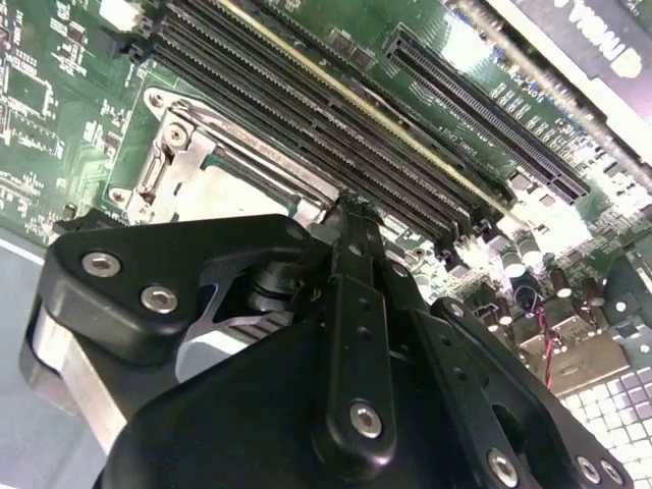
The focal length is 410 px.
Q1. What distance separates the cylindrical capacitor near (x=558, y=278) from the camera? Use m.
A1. 0.176 m.

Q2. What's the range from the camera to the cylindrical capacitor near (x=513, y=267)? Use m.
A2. 0.172 m.

